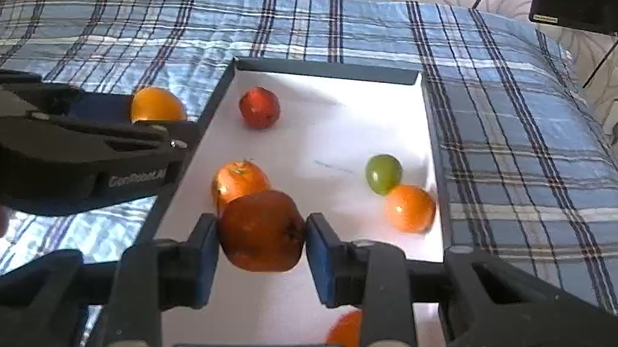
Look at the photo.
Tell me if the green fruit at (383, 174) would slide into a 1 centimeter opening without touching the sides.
No.

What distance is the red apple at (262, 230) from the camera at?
Roughly 13 centimeters from the viewpoint.

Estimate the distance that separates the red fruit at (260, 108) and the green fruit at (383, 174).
It's about 12 centimeters.

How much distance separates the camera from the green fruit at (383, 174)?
Its depth is about 30 centimeters.

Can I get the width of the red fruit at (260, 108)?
3 centimeters, roughly.

